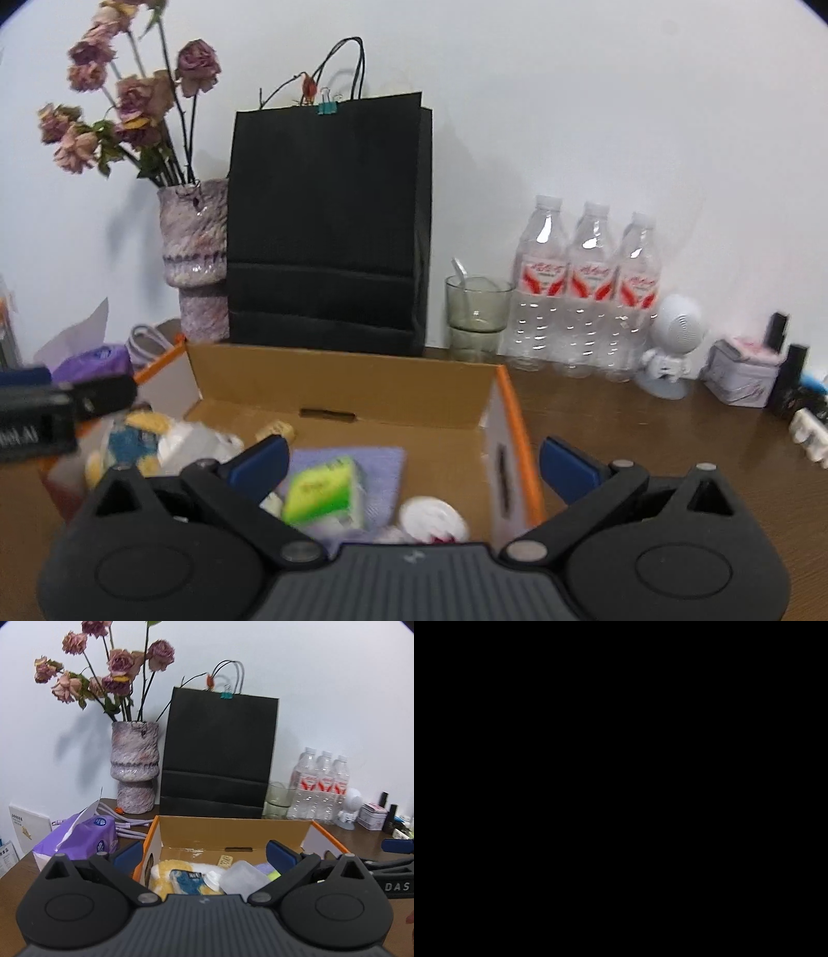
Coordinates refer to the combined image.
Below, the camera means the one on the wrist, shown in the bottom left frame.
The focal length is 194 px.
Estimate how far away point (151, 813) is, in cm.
51.4
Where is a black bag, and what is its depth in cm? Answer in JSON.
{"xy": [219, 752], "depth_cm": 43.7}
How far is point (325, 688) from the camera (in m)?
0.46
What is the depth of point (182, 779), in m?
0.45
